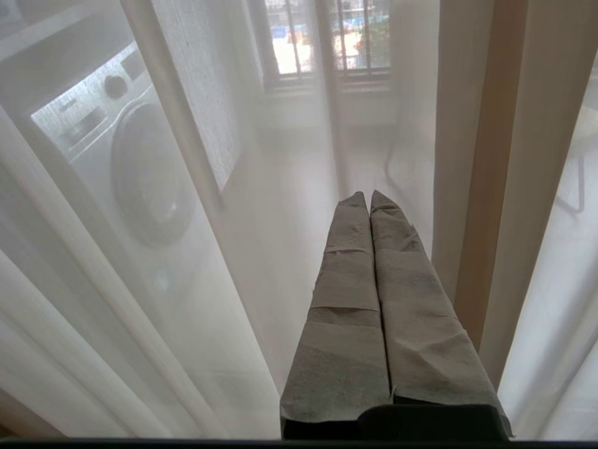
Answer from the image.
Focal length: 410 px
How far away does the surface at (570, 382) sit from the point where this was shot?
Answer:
55.3 centimeters.
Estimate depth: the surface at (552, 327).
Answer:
The camera is 50.7 centimeters from the surface at (552, 327).
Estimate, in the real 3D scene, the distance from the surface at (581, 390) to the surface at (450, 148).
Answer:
Close to 55.5 centimeters.
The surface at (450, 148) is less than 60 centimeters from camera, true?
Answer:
Yes
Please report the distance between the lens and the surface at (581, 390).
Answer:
Somewhere near 58.9 centimeters.
